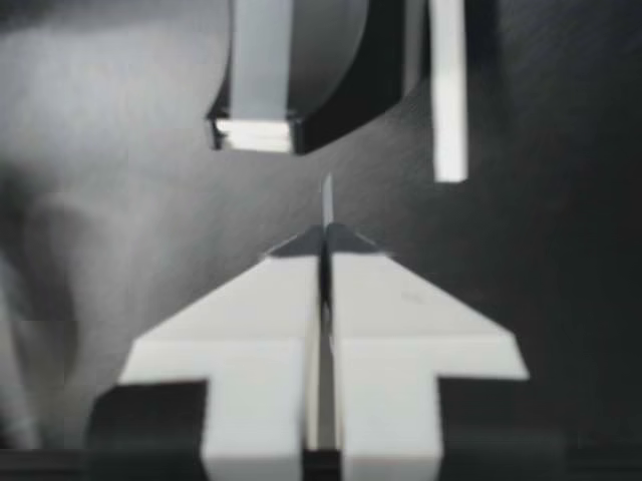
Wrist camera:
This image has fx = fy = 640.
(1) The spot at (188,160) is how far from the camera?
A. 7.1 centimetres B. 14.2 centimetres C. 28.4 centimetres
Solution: C
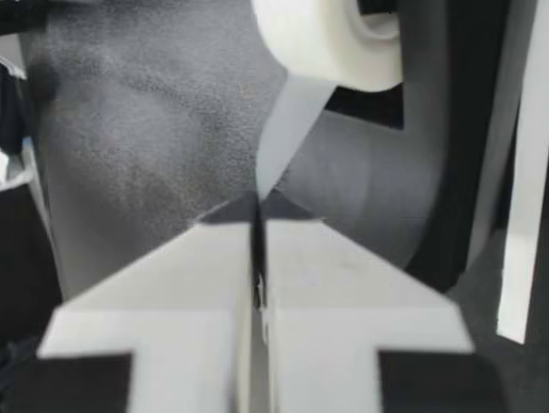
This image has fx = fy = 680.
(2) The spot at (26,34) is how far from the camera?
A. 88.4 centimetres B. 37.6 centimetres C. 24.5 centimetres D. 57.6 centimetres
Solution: B
